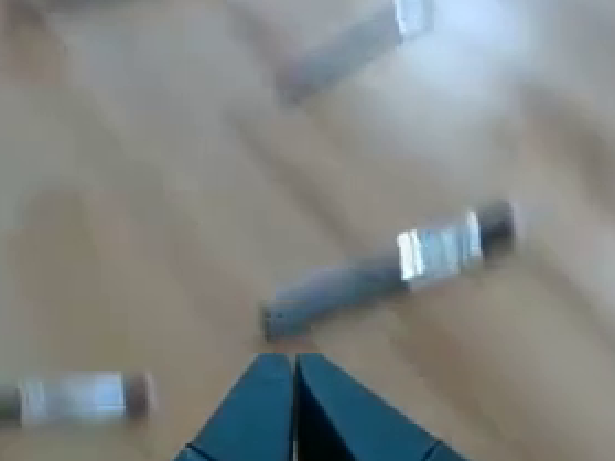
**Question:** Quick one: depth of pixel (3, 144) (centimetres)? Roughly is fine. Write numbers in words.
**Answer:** Thirty-six centimetres

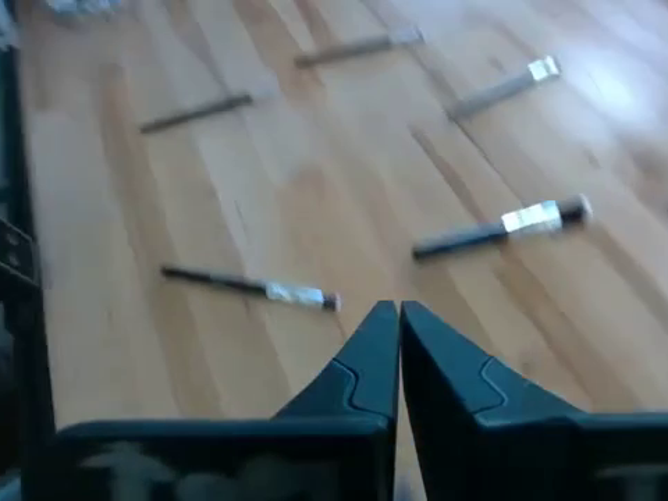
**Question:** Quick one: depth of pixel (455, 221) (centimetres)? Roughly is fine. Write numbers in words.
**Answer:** Thirty-five centimetres

